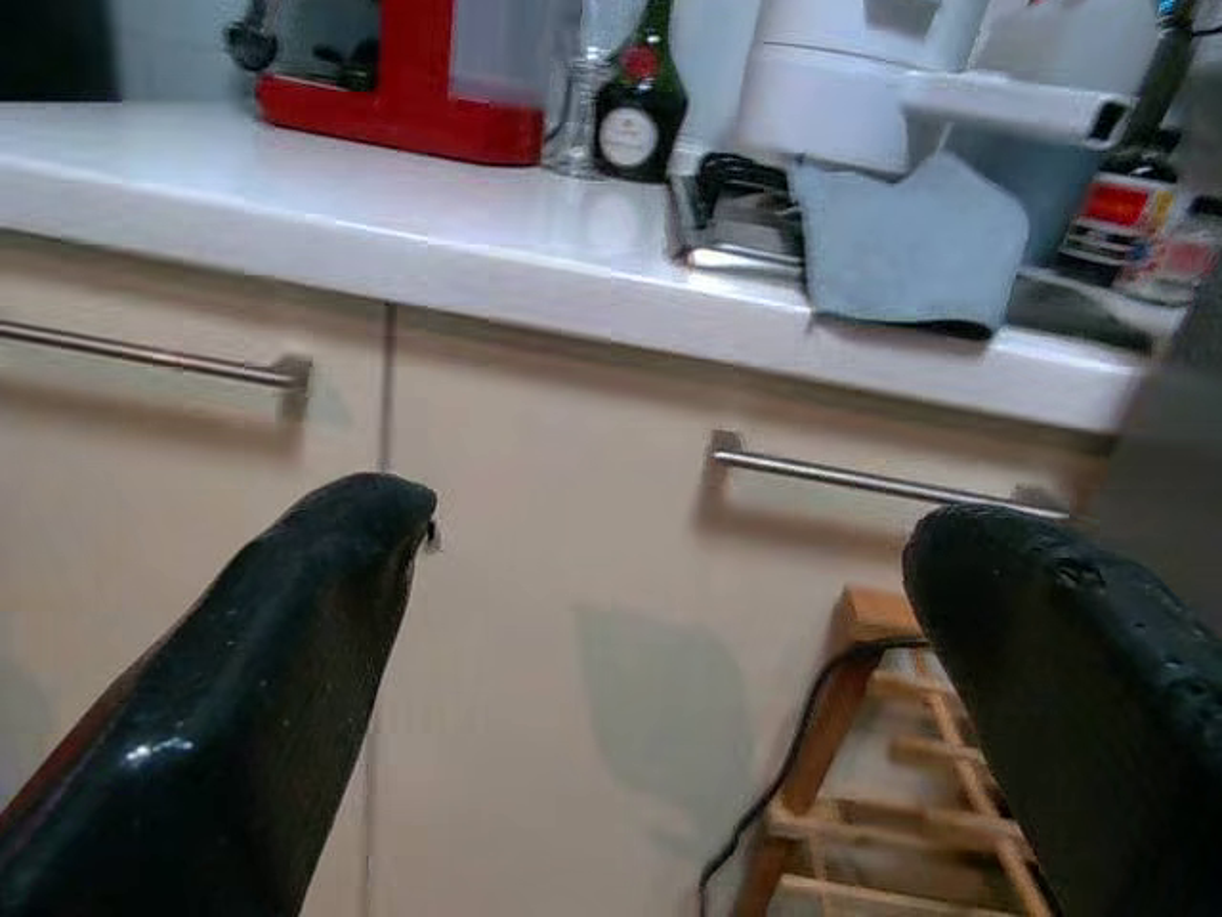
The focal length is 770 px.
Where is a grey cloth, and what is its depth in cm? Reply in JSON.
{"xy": [923, 249], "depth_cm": 41.2}
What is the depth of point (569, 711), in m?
0.52
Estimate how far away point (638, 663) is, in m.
0.49
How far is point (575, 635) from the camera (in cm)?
48.8
